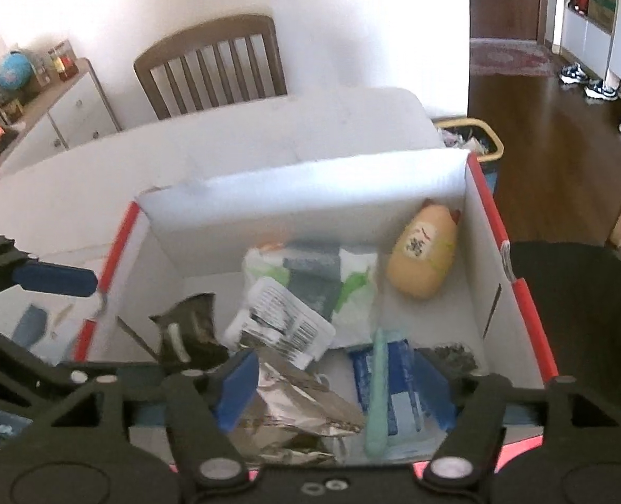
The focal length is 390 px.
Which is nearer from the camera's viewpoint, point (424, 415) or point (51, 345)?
point (424, 415)

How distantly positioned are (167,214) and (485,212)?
10.03 inches

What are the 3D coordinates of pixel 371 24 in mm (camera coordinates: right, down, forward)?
(179, -719, 1080)

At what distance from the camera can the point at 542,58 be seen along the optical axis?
2173 mm

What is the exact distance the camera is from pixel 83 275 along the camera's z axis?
21.6 cm

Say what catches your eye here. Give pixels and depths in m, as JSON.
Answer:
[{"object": "teal toothbrush", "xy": [378, 394], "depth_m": 0.256}, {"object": "dark snack packet", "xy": [191, 333], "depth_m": 0.250}, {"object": "black seat", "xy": [588, 320], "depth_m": 0.578}, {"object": "white-green pouch", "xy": [314, 273], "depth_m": 0.295}, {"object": "orange figurine", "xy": [422, 249], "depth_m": 0.283}]

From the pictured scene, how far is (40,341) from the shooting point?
37.9 cm

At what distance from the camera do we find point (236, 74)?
117.8 cm

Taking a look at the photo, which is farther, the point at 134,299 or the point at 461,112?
the point at 461,112

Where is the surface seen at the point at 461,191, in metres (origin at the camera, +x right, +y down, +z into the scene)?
(0.122, -0.050, 0.300)

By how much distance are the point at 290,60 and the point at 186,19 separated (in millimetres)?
379

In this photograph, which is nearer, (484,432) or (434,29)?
(484,432)

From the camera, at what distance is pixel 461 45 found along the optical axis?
3.600 feet

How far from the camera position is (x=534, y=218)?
1320mm

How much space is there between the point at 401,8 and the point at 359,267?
42.98 inches

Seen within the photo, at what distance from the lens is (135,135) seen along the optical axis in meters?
0.649

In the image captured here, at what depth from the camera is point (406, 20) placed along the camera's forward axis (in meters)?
1.056

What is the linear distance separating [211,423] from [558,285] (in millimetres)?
753
